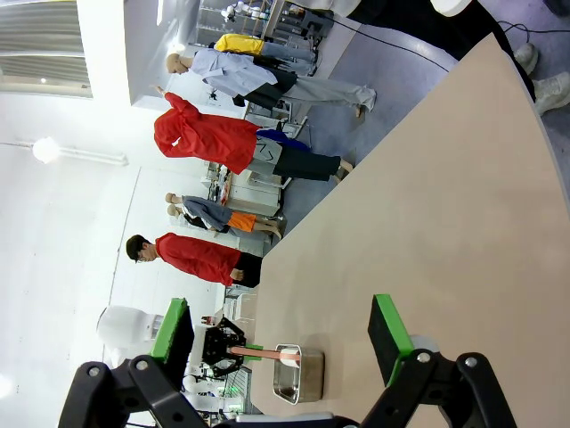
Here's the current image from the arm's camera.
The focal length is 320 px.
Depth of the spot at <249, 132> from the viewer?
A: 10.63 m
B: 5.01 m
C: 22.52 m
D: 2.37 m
D
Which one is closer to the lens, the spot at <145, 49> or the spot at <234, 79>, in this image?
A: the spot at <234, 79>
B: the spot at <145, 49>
A
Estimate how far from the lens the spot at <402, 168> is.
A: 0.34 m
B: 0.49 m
B
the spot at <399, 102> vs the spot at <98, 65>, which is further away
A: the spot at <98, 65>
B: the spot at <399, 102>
A
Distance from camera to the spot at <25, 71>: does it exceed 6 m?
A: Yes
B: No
B
